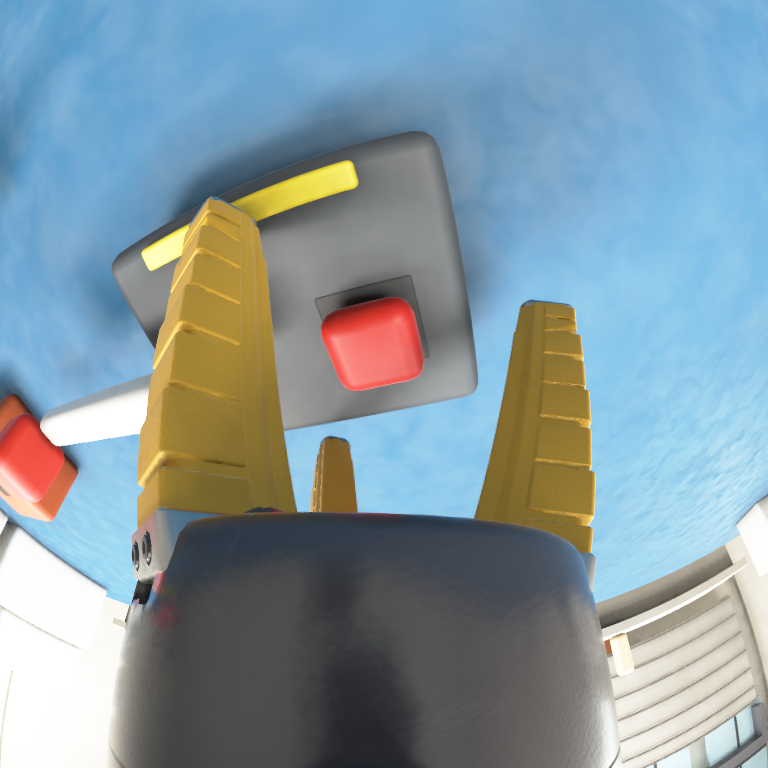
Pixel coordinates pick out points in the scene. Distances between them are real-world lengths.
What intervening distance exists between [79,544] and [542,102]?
1.079 metres

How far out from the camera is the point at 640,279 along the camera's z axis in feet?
0.554

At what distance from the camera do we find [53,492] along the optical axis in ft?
0.822

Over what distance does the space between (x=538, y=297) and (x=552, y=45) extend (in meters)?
0.146

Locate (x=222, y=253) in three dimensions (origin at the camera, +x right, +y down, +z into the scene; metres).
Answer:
(-0.040, -0.032, 0.073)

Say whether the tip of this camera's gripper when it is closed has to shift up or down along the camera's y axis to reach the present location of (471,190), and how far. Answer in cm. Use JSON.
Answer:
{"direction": "up", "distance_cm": 7.8}

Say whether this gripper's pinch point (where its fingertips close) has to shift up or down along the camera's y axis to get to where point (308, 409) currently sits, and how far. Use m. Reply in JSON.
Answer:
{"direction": "down", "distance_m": 0.030}

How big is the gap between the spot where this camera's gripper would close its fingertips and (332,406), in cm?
4.2

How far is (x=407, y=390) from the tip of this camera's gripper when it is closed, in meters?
0.032

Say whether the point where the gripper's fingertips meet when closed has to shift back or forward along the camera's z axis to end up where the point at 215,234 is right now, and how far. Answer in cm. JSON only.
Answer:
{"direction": "back", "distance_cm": 6.0}

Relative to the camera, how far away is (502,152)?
13.2 cm

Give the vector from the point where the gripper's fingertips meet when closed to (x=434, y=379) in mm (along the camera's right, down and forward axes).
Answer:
(28, 16, 15)

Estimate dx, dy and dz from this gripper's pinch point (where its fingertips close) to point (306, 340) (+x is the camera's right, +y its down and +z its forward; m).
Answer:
(-0.027, 0.000, 0.002)

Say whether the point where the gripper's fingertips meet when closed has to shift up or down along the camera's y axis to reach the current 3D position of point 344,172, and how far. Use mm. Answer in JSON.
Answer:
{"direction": "up", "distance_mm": 49}

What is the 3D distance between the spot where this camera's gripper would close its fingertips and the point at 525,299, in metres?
0.105

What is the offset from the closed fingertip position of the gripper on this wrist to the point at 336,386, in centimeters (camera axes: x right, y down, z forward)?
(-1.6, 1.9, 1.8)

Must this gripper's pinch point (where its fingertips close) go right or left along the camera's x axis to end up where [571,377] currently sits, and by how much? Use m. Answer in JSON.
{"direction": "right", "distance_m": 0.057}

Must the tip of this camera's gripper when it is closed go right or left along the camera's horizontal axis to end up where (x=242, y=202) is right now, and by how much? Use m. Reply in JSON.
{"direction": "left", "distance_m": 0.042}

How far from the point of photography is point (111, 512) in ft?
1.229

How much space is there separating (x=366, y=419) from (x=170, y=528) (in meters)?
0.209
